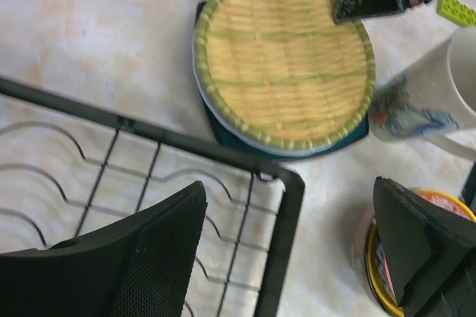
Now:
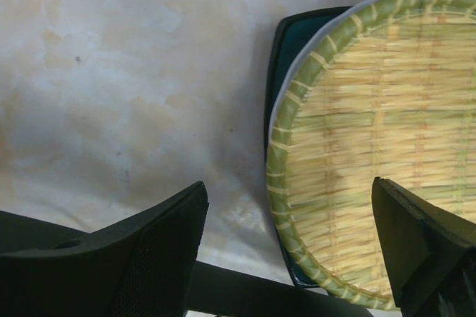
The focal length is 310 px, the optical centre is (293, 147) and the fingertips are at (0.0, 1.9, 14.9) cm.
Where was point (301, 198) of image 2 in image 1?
[220, 75]
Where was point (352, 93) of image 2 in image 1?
[239, 21]
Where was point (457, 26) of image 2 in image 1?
out of view
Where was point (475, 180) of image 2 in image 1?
[326, 70]
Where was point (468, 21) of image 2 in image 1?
out of view
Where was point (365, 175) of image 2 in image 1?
[258, 68]
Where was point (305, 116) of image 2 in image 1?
[215, 30]
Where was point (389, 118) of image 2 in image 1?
[264, 36]
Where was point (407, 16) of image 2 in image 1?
out of view
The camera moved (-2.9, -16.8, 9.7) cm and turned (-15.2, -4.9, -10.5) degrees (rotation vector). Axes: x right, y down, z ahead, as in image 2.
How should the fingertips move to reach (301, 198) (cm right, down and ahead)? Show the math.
In image 1: (220, 75)
Lens distortion: small
Without the rotation = (220, 75) rotated by (15.2, 4.9, 10.5) degrees = (265, -29)
Parallax in y = -29 - 198 = -227 px
Pixels from centre = -29 - 147 = -176 px
Depth = (focal length × move down - pixels from centre × move ahead) / parallax = (310 × (-16.8) - (-176) × 9.7) / (-227) = (-5208 - (-1707.2)) / (-227) = -3500.8 / (-227) = 15.4 cm
Right of the camera = (x - centre x) × depth / focal length = (301 - 293) × 15.4 / 310 = 0.4 cm
Down from the camera = (y - centre y) × depth / focal length = (198 - 147) × 15.4 / 310 = 2.5 cm
From the fingertips = (right, down, depth) - fingertips = (0.4, 2.5, 15.4) - (0.0, 1.9, 14.9) = (0.4, 0.6, 0.5) cm
Is that point where the fingertips would close? yes
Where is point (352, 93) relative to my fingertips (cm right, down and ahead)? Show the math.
In image 1: (239, 21)
Lens distortion: small
Without the rotation = (239, 21) rotated by (15.2, 4.9, 10.5) degrees = (295, -94)
Parallax in y = -94 - 93 = -187 px
Pixels from centre = -94 - 147 = -241 px
Depth = (focal length × move down - pixels from centre × move ahead) / parallax = (310 × (-16.8) - (-241) × 9.7) / (-187) = (-5208 - (-2337.7)) / (-187) = -2870.3 / (-187) = 15.3 cm
Right of the camera = (x - centre x) × depth / focal length = (352 - 293) × 15.3 / 310 = 2.9 cm
Down from the camera = (y - centre y) × depth / focal length = (93 - 147) × 15.3 / 310 = -2.7 cm
From the fingertips = (right, down, depth) - fingertips = (2.9, -2.7, 15.3) - (0.0, 1.9, 14.9) = (2.9, -4.6, 0.4) cm
Is that point where the fingertips would close? no
